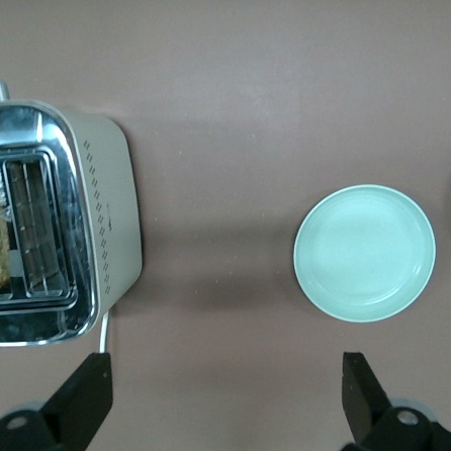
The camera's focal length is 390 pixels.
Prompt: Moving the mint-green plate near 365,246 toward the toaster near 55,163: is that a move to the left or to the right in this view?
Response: Left

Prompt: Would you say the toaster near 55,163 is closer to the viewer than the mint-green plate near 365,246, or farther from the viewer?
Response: Closer

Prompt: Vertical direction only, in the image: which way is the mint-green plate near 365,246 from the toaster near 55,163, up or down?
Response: Down

